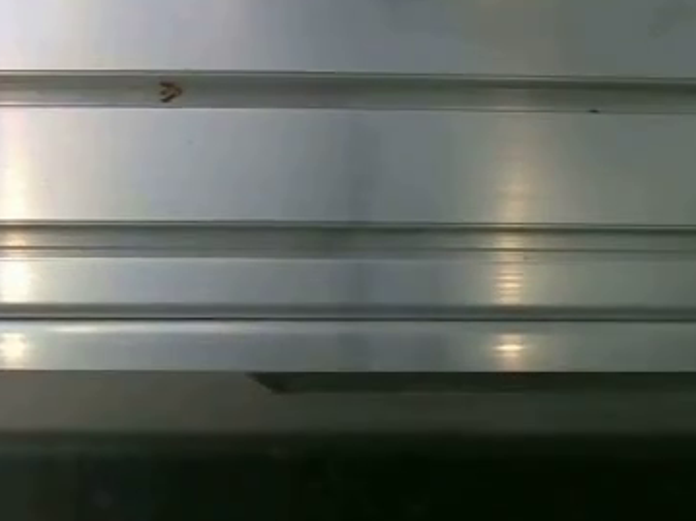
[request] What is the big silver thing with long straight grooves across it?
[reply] It is a ribbed metal panel.
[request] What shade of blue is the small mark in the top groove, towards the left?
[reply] Brown
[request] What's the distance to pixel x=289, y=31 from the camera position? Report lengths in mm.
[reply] Approx. 211 millimetres
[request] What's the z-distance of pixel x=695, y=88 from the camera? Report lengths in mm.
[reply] Approx. 227 millimetres
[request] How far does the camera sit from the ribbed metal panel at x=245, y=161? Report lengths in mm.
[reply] Approx. 208 millimetres
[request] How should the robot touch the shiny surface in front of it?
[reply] Use soft, clean pads and light pressure so the smooth finish isn't scratched.
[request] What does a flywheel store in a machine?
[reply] Rotational energy
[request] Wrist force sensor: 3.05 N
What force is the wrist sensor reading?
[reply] 3.05 N
